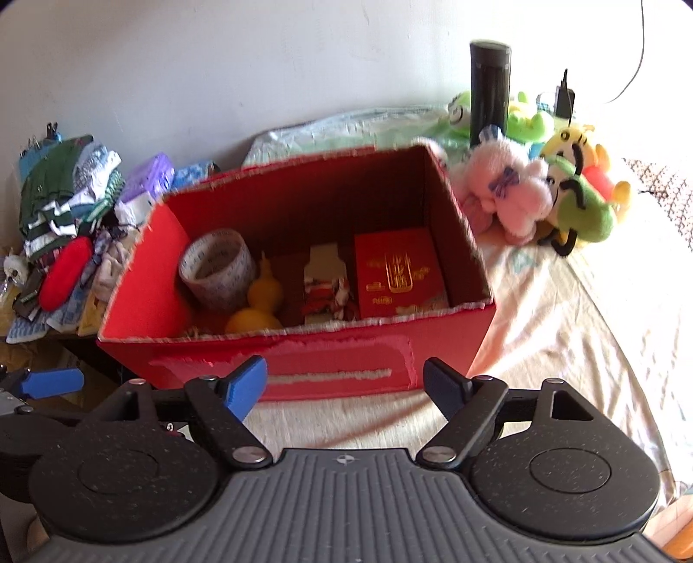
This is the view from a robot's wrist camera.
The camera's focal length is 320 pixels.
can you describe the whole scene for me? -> a big open red box with worn edges sits on a light cloth, holding a roll of tape, a yellow-orange gourd-shaped thing and some red items. stuffed toys and a dark cylinder are behind it on the right, and a pile of folded clothes is on the left. a black gripper fills the bottom of the view.
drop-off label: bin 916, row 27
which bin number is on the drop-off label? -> bin 916
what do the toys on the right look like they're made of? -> they look like soft plush fabric.
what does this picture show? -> a black robotic gripper in front of an open red box of small items, with plush toys and clothes around it.
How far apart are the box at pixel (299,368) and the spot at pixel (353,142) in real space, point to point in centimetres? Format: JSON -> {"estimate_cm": 47.2}
